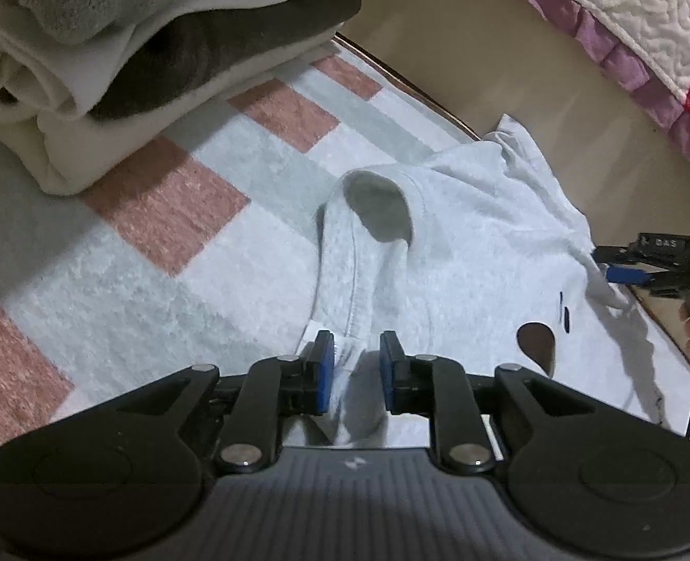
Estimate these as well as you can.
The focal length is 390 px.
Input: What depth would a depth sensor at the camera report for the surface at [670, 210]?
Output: 37.8 cm
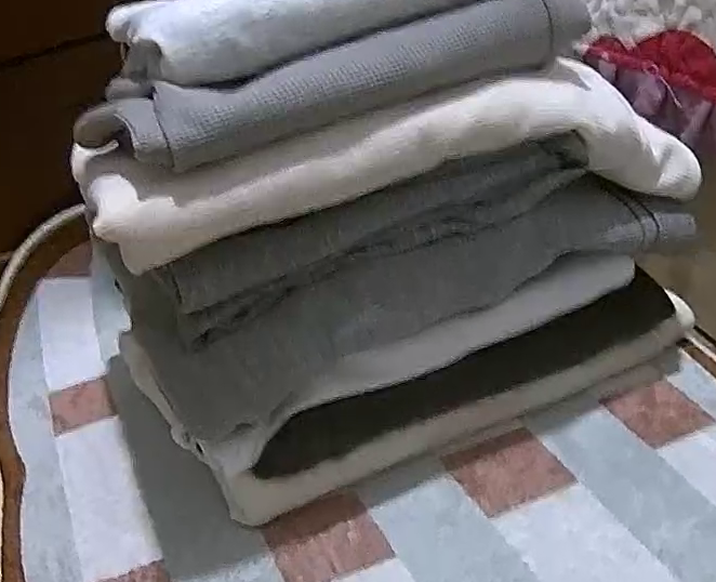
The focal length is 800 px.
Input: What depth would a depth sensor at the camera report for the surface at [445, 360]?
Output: 50.0 cm
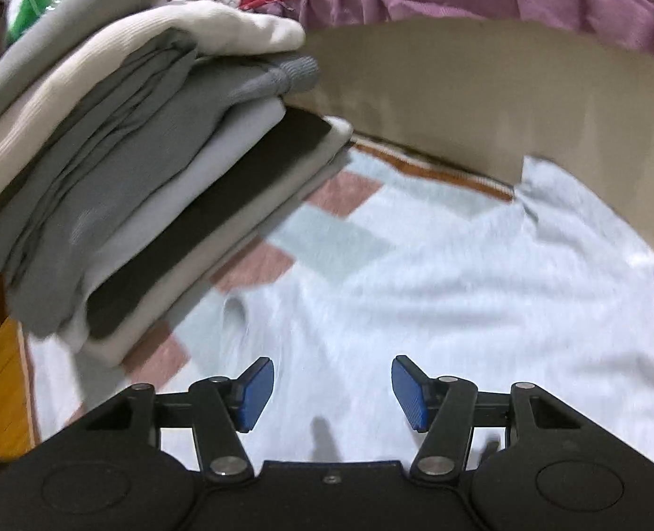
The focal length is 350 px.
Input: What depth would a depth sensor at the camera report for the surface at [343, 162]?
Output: 41.9 cm
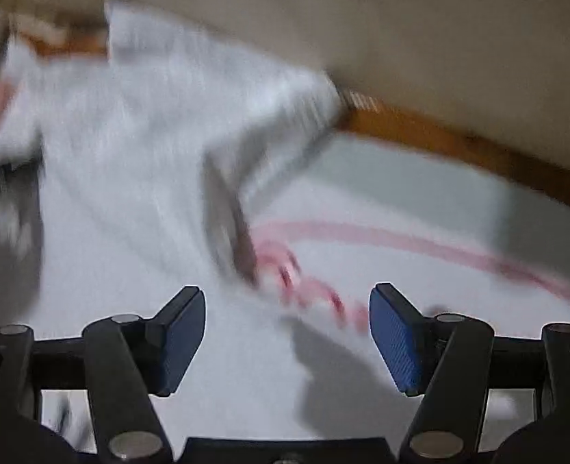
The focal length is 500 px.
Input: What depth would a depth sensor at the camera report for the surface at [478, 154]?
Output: 20.8 cm
